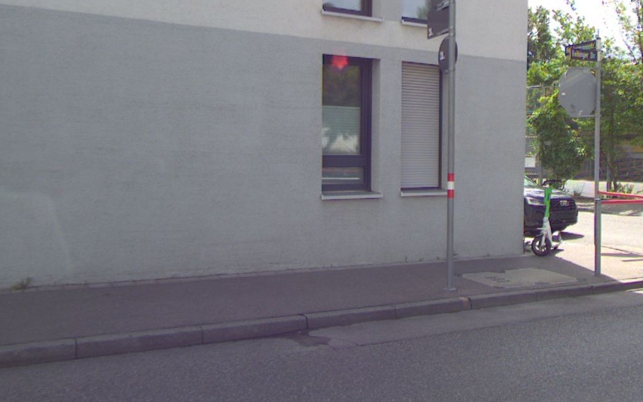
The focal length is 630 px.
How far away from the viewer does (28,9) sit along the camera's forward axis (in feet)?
21.0

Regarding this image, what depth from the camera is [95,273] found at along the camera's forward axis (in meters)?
6.92

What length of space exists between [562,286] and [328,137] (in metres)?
3.51

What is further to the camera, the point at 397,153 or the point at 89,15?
the point at 397,153

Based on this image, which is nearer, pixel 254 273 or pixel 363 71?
pixel 254 273

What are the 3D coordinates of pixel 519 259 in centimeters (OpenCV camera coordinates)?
(288, 81, 902)

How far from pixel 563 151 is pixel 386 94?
710 inches

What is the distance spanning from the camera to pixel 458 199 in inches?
364

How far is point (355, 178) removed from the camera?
8.65m

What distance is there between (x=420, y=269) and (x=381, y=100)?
2.25 metres

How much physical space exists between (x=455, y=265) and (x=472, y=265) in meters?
0.26

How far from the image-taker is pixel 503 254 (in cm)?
927

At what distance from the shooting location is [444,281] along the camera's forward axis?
7.10 metres

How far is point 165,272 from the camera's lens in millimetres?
7248

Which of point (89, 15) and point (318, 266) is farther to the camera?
point (318, 266)

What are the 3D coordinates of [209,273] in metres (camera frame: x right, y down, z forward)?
(-1.31, 0.82, 7.50)

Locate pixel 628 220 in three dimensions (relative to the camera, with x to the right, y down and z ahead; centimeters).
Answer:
(813, 50, 1630)

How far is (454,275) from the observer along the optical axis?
305 inches

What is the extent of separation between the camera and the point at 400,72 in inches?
349

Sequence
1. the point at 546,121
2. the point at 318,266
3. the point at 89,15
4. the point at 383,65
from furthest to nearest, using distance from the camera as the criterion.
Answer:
1. the point at 546,121
2. the point at 383,65
3. the point at 318,266
4. the point at 89,15

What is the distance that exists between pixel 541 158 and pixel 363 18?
63.1ft

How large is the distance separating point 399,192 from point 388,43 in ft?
6.53

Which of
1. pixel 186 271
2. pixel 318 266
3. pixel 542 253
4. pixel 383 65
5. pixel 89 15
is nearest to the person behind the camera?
pixel 89 15
